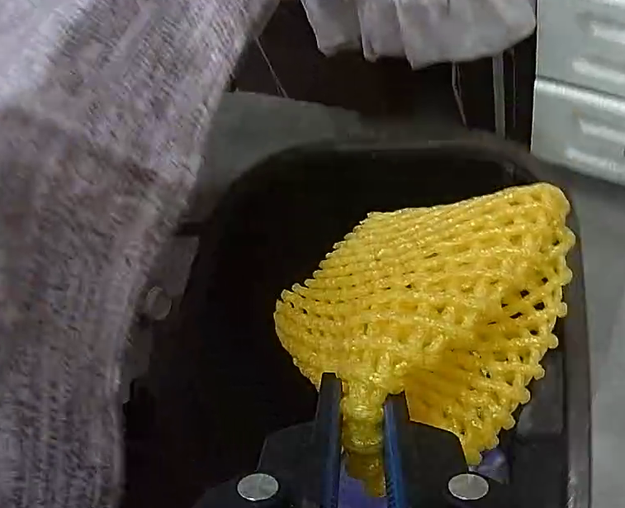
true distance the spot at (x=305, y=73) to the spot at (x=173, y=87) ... 37.5 inches
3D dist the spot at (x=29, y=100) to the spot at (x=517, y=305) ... 5.7 inches
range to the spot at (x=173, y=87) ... 6.5 inches
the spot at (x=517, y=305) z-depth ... 4.7 inches
